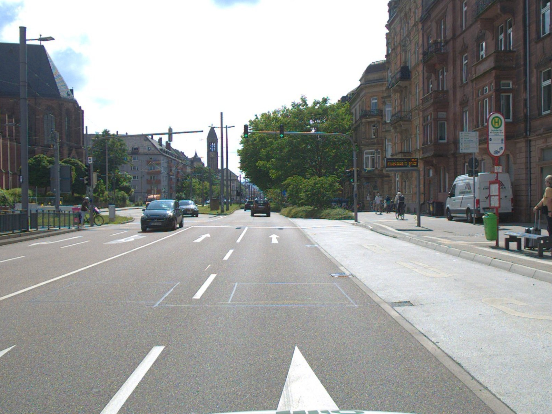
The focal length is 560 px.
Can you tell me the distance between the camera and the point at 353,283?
34.8 feet

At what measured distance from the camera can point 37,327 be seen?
6735mm

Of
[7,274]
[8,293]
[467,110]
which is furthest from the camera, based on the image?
[467,110]

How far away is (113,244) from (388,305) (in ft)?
46.9

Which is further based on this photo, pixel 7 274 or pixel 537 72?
pixel 537 72

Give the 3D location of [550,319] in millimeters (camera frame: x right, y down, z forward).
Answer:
(3327, 1304, 6675)

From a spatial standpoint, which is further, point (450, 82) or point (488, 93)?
point (450, 82)

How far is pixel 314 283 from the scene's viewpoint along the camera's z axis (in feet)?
34.6

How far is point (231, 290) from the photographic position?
31.9 ft

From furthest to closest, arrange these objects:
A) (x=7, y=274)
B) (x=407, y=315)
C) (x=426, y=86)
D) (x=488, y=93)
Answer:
(x=426, y=86) → (x=488, y=93) → (x=7, y=274) → (x=407, y=315)

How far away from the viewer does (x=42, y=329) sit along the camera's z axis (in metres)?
6.74

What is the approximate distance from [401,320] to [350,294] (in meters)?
2.23

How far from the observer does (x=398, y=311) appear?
25.9ft

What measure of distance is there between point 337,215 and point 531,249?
2524 cm

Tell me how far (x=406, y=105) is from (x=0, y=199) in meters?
48.1

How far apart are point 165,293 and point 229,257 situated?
6047 millimetres

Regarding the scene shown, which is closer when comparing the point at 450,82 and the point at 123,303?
the point at 123,303

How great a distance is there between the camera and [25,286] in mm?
10079

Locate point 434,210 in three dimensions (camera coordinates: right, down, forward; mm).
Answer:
(11952, 292, 41682)

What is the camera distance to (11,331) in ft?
21.6

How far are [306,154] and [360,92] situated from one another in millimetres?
12064

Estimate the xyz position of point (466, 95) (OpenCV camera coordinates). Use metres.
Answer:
(12.89, -7.22, 37.34)

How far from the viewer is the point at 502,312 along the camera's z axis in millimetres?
7271
